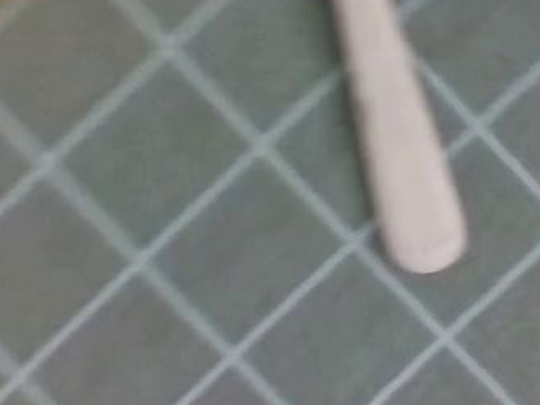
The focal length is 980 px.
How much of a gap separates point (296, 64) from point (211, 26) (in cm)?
2.8

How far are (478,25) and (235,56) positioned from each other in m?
0.072

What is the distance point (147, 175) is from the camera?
298 mm

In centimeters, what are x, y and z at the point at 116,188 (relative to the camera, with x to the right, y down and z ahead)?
(-4.7, -0.4, 30.0)

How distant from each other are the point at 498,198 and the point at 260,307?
7.9 cm

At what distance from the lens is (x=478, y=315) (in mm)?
296

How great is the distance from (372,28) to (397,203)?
0.170 feet

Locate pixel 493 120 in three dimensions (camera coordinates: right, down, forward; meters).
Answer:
(0.066, -0.024, 0.287)

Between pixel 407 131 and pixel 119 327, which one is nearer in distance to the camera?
pixel 407 131

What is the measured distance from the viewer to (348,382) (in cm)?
30.1

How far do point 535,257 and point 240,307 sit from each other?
90 mm

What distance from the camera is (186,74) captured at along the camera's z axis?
29.5cm

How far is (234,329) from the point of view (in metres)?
0.302

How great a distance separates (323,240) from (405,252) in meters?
0.025

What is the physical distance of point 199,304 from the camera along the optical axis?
0.301 m

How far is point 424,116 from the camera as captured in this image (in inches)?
11.25

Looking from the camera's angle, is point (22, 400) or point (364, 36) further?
point (22, 400)

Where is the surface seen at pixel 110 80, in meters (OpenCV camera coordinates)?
(-0.048, -0.037, 0.297)

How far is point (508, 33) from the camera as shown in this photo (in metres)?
0.284

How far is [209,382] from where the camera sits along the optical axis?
304 millimetres
